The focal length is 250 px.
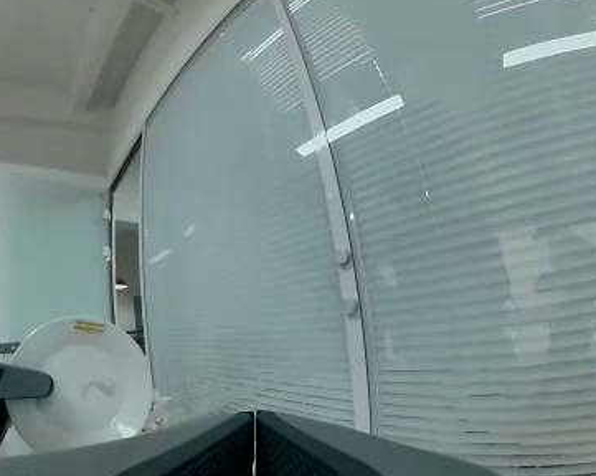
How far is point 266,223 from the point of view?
0.661m

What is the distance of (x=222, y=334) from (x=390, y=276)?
0.536 metres

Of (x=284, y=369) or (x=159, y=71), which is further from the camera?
(x=159, y=71)

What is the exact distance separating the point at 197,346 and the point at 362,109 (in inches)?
34.15

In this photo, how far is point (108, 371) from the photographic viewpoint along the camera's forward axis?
0.607 feet

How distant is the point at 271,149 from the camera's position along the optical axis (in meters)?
0.686

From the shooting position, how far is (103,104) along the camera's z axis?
2156 millimetres

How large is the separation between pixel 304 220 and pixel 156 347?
98.4 cm

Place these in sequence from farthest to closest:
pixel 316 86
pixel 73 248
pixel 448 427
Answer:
pixel 73 248 → pixel 316 86 → pixel 448 427

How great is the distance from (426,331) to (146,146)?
1674mm

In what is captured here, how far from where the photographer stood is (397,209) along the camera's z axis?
1.521ft

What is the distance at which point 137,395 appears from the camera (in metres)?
0.186

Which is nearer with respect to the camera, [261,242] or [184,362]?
[261,242]

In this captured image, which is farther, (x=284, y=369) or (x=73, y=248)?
(x=73, y=248)

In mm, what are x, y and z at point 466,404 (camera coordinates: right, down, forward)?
(294, 257, 325)

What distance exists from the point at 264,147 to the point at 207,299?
515mm

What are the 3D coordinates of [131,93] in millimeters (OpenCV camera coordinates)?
(-1391, -1352, 1816)

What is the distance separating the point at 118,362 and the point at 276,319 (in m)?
0.426

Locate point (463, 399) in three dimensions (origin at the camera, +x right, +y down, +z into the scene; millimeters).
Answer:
(288, 250, 330)

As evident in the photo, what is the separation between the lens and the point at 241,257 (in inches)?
27.53

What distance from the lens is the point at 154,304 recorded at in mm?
1035

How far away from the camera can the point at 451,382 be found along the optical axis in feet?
1.143

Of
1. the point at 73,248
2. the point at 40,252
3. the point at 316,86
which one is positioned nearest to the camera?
the point at 316,86
